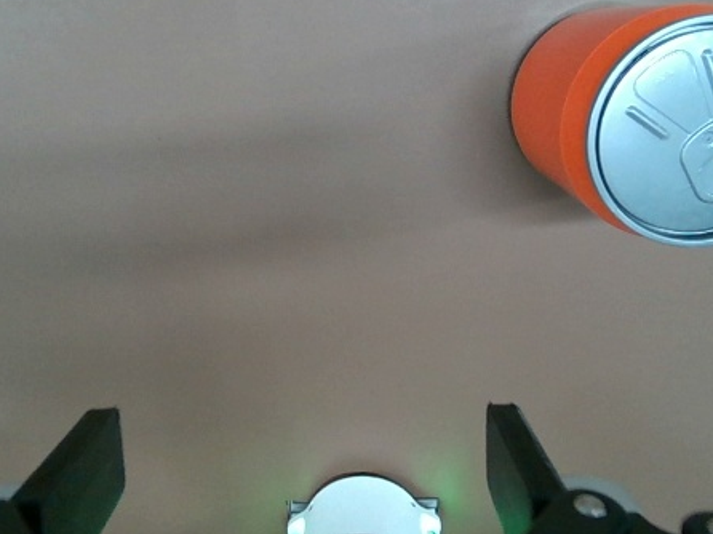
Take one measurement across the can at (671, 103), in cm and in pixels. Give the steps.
Real size ≈ 16.0 cm
Endpoints: (629, 231), (704, 5)
Size in the image = sqrt((704 - 629)^2 + (231 - 5)^2) = 238 px
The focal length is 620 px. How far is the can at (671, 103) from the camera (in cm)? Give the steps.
Distance from the camera = focal length * real size / size in the image = 620 * 16.0 / 238 = 41.7 cm
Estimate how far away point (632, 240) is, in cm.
65.4
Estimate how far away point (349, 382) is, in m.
0.709
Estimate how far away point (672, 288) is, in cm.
66.5
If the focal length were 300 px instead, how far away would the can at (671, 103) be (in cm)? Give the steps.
Distance from the camera = focal length * real size / size in the image = 300 * 16.0 / 238 = 20.2 cm
